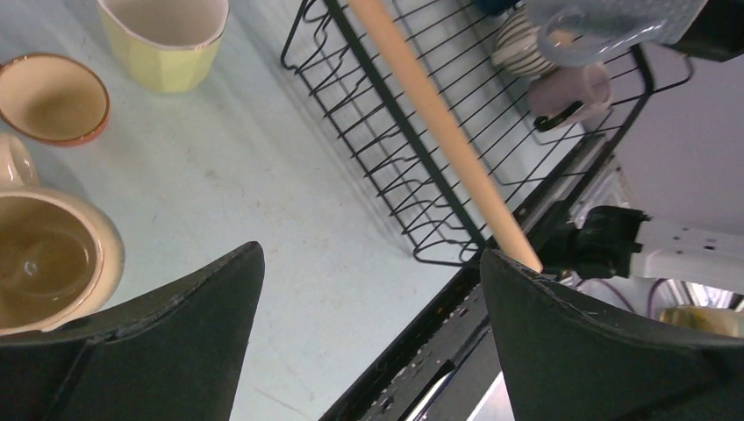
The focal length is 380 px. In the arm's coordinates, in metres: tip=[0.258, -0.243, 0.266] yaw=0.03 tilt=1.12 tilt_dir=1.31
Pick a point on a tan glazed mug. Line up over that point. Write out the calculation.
Tan glazed mug: pixel (60, 240)
Spot straight below the gripper: (241, 267)
Error right in the image ~ -0.141 m
Error up in the image ~ 0.020 m
Image right, in the arm's axes = (cos(yaw), sin(yaw)) = (cos(0.03), sin(0.03)) = (1.000, 0.030)
Image up, in the arm's axes = (-sin(yaw), cos(yaw)) = (-0.030, 1.000)
Move = error right * image right + error up * image up = -0.141 * (1.000, 0.030) + 0.020 * (-0.030, 1.000) = (-0.142, 0.016) m
New position = tip + move = (0.258, -0.243) + (-0.142, 0.016) = (0.116, -0.227) m
Distance to move = sqrt((-0.142)**2 + 0.016**2) = 0.143 m
Lined up already (within 0.02 m)? 0.143 >= 0.02, so no
